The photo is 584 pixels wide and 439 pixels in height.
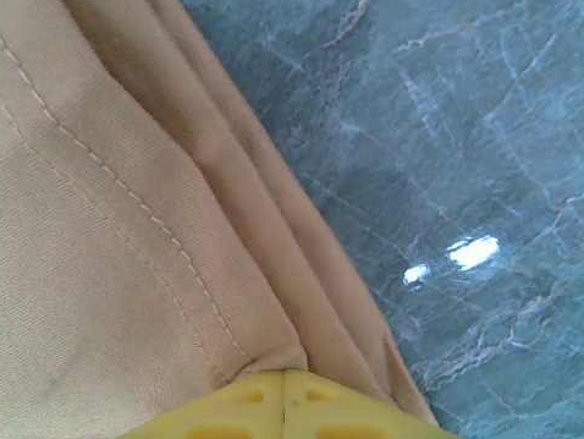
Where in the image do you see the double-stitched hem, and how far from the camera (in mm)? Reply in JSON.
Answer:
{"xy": [111, 181], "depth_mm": 74}

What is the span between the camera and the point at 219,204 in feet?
0.256

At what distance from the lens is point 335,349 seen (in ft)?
0.281

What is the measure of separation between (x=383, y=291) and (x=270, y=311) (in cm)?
2.3

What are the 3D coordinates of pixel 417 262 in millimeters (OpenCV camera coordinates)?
(24, 8, 90)

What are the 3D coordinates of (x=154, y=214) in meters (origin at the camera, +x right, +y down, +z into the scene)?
(-0.022, -0.001, 0.077)

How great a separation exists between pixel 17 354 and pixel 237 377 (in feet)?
0.133

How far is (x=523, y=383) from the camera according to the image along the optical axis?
0.100 m

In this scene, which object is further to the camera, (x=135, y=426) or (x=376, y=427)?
(x=135, y=426)

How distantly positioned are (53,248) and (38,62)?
0.030m

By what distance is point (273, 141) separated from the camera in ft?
0.269

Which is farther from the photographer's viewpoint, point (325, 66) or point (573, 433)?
point (573, 433)

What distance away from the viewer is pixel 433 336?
0.095 m

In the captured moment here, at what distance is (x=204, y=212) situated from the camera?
0.077 meters

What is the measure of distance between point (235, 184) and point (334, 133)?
19mm

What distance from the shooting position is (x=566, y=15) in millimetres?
78

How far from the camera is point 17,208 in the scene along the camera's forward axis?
77mm
